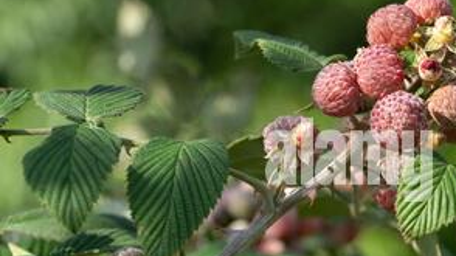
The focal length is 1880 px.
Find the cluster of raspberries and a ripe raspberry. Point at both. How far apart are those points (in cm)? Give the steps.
Cluster of raspberries: at (414, 76), depth ≈ 50.2 cm
Ripe raspberry: at (397, 117), depth ≈ 47.5 cm
Gap across the image ≈ 1.3 cm
Depth gap = 50.2 − 47.5 = 2.7 cm
Distance = √(gap across the image² + depth gap²) = √(1.3² + 2.7²) = 3.0 cm
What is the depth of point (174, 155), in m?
0.473
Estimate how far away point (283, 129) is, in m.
0.497
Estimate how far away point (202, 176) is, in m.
0.468
